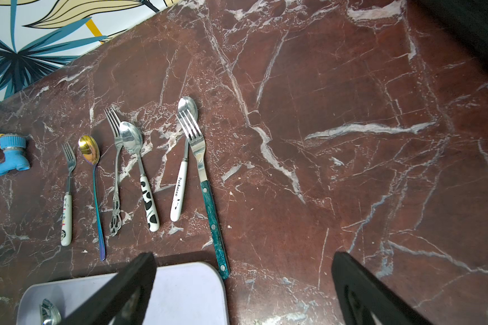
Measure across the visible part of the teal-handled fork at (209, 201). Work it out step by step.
Physical span ~ 21.5 cm
Opposite edges: (186, 113), (229, 273)
Apparent span = sqrt((229 - 186)**2 + (273 - 113)**2) = 166 px
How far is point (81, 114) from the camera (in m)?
0.401
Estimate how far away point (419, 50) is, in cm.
22.0
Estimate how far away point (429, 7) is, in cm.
20.9
